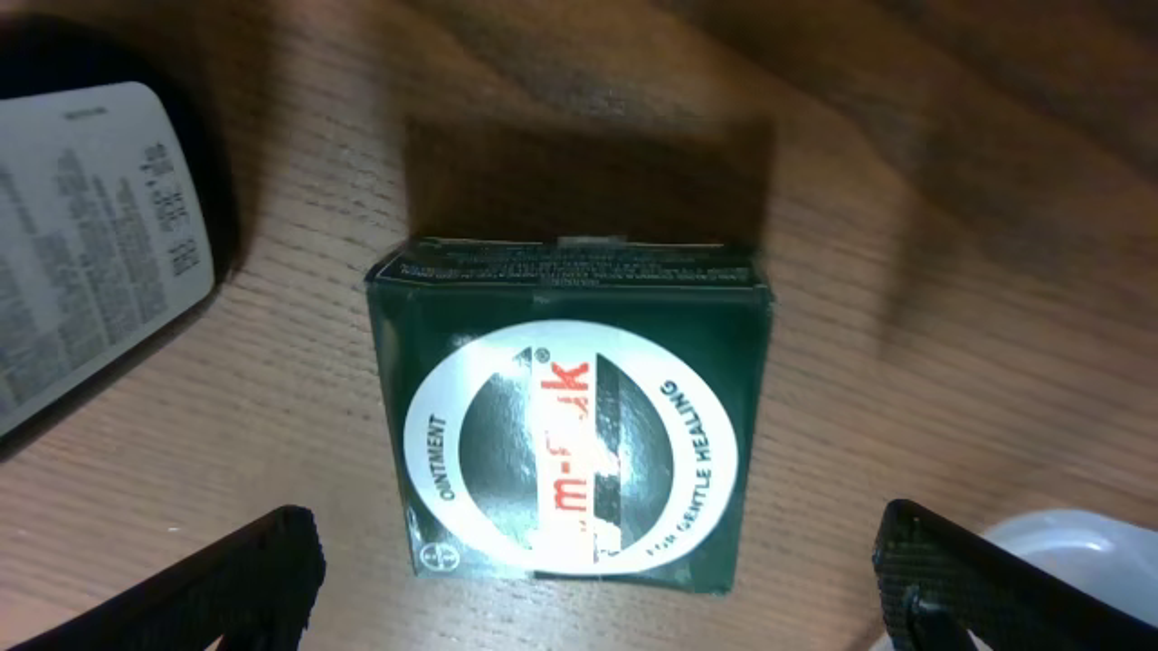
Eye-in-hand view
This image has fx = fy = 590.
is the dark green carton seen at (572, 353) too wide for a gripper opening of 10 cm? -> no
Given the dark green carton seen at (572, 353), is the dark bottle down or up from it in the picture? -> up
The dark bottle stays where it is. Does the dark green carton seen at (572, 353) need to be moved left or right to reach it? -> left
